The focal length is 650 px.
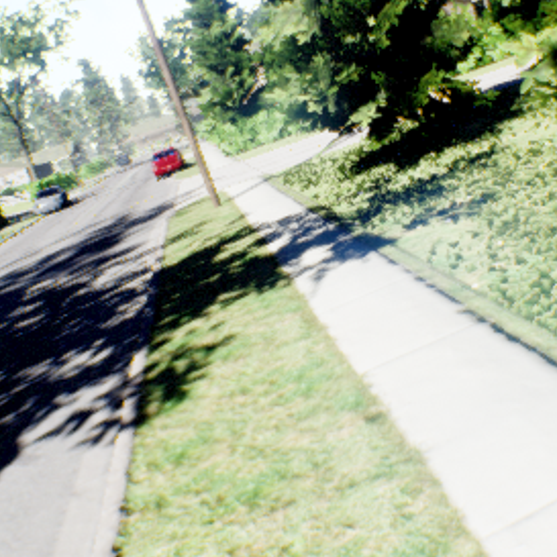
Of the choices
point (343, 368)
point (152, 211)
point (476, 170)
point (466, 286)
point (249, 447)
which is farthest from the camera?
point (152, 211)

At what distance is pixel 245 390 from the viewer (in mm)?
6038

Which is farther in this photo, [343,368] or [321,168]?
[321,168]

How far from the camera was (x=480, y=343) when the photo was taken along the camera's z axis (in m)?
5.17

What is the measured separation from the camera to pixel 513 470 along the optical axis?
369 centimetres

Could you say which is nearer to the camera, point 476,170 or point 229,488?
point 229,488

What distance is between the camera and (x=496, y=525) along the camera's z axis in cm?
337

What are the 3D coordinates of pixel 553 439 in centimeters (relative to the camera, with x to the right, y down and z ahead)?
(159, 90, 378)

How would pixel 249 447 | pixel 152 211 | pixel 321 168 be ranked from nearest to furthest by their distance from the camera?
pixel 249 447
pixel 321 168
pixel 152 211

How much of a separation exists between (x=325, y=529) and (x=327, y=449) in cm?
79

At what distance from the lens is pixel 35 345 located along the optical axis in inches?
433

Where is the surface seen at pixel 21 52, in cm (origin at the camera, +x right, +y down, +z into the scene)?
(-2713, -2448, 6980)

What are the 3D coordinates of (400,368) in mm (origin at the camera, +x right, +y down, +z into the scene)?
(1002, 687, 5310)

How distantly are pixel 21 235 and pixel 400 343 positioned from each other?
32.8 meters

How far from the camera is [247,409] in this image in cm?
568

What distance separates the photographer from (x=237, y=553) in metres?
4.00

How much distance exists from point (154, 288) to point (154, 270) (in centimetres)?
160

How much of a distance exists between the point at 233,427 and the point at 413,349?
1.58 meters

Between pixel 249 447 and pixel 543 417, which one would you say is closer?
pixel 543 417

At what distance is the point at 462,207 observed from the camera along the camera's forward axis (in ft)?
31.3

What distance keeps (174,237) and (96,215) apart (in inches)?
637

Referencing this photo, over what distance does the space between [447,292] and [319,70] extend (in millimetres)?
7795

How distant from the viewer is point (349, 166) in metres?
17.7
